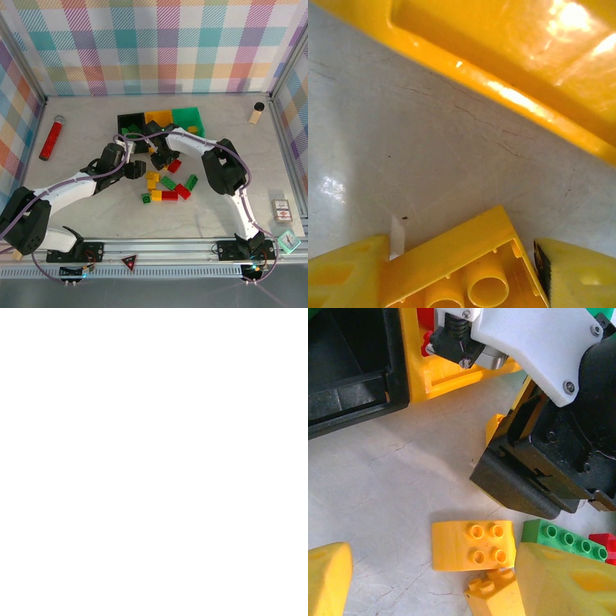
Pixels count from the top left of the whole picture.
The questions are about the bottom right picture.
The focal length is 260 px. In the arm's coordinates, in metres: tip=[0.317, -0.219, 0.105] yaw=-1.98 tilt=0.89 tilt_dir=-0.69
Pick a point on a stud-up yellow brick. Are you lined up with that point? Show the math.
Stud-up yellow brick: at (473, 545)
Spot straight below the gripper: (391, 561)
Offset right in the picture ~ 0.048 m
Offset up in the picture ~ 0.009 m
Picture right, in the arm's axes = (cos(yaw), sin(yaw)) = (cos(-1.98), sin(-1.98)) = (-0.398, -0.917)
Picture up, in the arm's axes = (-sin(yaw), cos(yaw)) = (0.917, -0.398)
Move = offset right * picture right + offset up * picture up = 0.048 * (-0.398, -0.917) + 0.009 * (0.917, -0.398) = (-0.011, -0.048) m
New position = tip + move = (0.317, -0.219) + (-0.011, -0.048) = (0.306, -0.267) m
Length of the move = sqrt((-0.011)**2 + (-0.048)**2) = 0.049 m
Lined up (within 0.02 m)? 0.049 >= 0.02, so no
